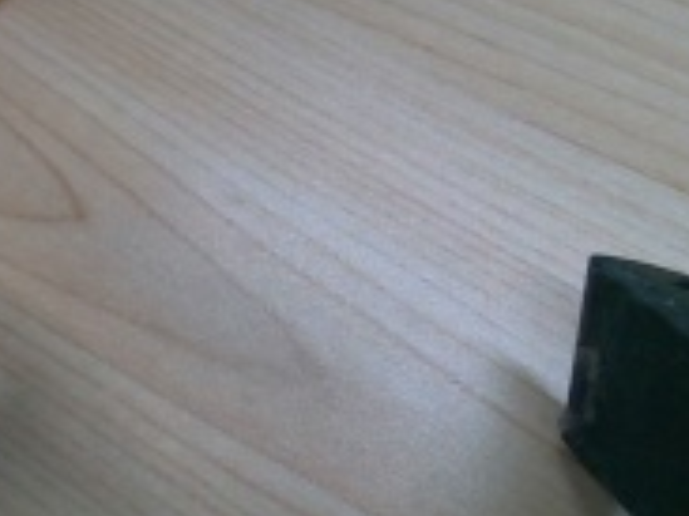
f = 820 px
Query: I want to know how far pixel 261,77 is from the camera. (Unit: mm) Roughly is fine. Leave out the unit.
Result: 130
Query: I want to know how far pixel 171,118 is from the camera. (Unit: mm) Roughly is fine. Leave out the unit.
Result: 124
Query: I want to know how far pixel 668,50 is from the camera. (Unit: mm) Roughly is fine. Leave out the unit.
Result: 145
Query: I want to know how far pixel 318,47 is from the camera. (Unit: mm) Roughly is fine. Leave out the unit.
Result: 135
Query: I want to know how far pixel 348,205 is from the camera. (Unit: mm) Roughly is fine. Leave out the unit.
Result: 121
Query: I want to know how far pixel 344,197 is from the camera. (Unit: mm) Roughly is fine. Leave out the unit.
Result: 121
